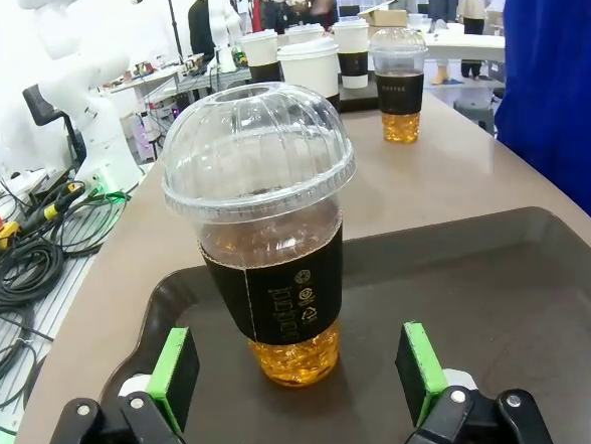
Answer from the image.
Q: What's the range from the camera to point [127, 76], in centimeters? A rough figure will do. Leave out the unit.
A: 221
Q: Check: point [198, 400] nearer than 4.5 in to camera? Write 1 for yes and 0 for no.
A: 0
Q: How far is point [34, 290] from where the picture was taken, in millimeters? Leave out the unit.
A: 567
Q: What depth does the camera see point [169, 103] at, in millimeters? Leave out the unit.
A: 2826
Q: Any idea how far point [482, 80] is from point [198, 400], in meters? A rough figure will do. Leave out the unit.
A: 5.36
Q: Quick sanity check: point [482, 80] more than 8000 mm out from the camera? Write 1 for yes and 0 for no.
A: 0
